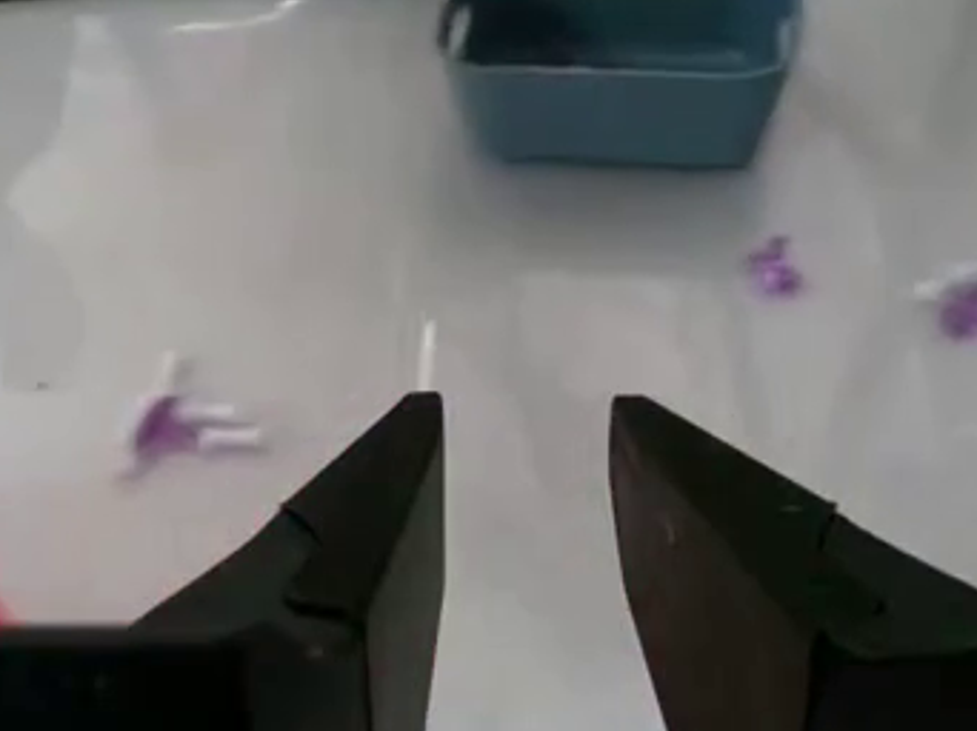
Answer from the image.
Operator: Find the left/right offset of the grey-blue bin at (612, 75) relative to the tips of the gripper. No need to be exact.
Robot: right by 6 centimetres
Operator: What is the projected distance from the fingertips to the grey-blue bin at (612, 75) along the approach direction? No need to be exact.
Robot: about 28 centimetres
